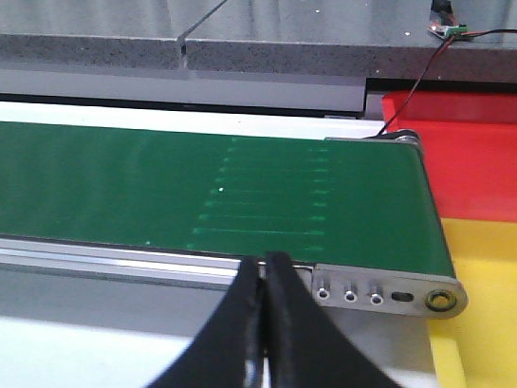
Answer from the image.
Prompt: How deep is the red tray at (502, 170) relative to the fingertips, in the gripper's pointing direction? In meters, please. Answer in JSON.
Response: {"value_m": 0.322}

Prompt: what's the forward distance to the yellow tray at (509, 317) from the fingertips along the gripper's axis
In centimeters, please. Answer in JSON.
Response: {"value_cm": 14.7}

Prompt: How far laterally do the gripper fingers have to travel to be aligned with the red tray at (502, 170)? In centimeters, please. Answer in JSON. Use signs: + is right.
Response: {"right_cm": 23.3}

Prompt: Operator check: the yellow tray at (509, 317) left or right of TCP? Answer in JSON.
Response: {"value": "right"}

